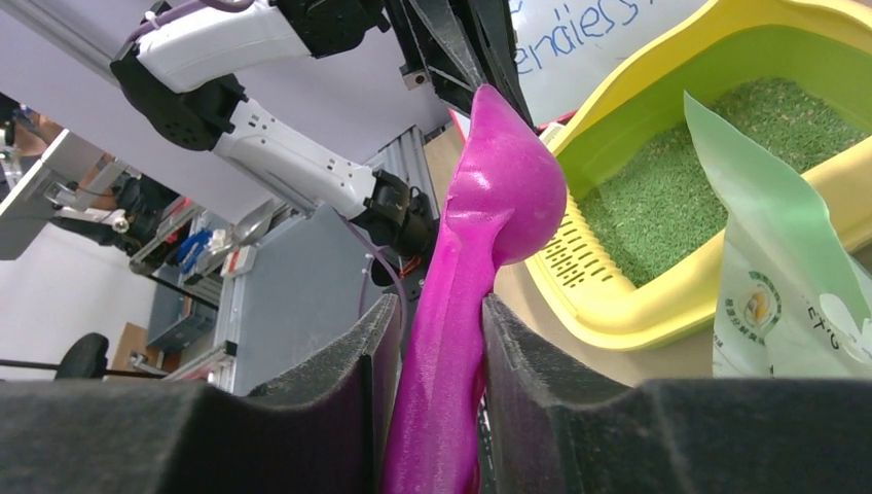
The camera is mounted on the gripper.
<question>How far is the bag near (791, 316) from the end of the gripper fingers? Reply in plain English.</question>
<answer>Distance is 20.8 cm.</answer>
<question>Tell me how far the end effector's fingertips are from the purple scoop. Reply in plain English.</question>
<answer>The gap is 4.0 cm.</answer>
